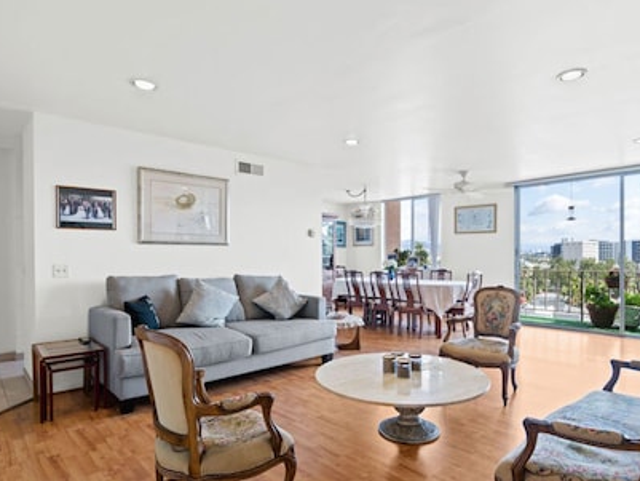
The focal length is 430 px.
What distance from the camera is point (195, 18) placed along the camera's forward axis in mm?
2359

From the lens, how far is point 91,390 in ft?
12.2

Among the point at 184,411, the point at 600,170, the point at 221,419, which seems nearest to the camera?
the point at 184,411

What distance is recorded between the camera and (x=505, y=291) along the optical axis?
3948 mm

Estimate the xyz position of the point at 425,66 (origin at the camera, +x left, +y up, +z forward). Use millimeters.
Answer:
(-703, 1145, 2874)

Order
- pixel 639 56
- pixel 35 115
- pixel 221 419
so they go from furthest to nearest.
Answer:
pixel 35 115
pixel 639 56
pixel 221 419

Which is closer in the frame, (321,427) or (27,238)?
(321,427)

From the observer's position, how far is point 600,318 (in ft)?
21.5

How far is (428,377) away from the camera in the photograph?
2647 mm

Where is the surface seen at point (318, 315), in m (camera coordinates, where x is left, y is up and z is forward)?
(0.01, -0.84, 4.72)

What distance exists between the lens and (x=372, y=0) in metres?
2.14

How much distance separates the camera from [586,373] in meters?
4.20

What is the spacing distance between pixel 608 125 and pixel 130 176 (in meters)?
4.71

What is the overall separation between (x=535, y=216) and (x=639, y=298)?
196cm

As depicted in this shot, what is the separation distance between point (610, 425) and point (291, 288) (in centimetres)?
364

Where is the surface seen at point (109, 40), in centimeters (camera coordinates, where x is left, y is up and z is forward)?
(122, 116, 260)

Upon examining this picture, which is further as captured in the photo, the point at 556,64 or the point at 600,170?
the point at 600,170

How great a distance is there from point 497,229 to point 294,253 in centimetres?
396

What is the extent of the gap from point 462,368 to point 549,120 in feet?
8.41

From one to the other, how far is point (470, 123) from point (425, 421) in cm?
275

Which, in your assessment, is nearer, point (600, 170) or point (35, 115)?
point (35, 115)

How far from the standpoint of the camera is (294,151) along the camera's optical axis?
17.0 feet

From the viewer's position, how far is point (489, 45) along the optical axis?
257cm
